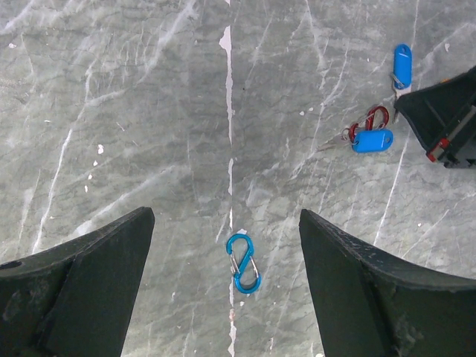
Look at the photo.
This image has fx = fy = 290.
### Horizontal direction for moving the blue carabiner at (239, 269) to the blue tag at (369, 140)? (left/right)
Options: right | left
right

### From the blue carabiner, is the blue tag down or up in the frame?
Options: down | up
up

